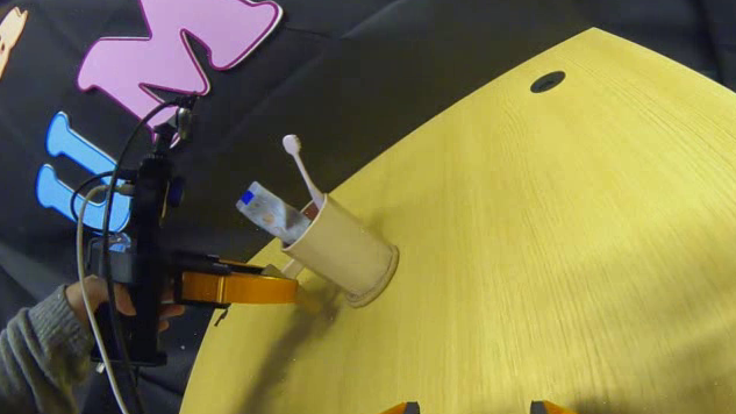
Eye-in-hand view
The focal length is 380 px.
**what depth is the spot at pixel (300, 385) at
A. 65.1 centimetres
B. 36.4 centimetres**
B

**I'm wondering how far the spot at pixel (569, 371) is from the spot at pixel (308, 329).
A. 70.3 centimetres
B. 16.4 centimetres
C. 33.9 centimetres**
C

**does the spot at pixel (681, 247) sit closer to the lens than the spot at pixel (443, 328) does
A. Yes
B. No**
A

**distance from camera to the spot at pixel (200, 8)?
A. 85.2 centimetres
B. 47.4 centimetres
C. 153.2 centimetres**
B

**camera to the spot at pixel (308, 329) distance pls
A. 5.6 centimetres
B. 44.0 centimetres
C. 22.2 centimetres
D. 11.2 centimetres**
B

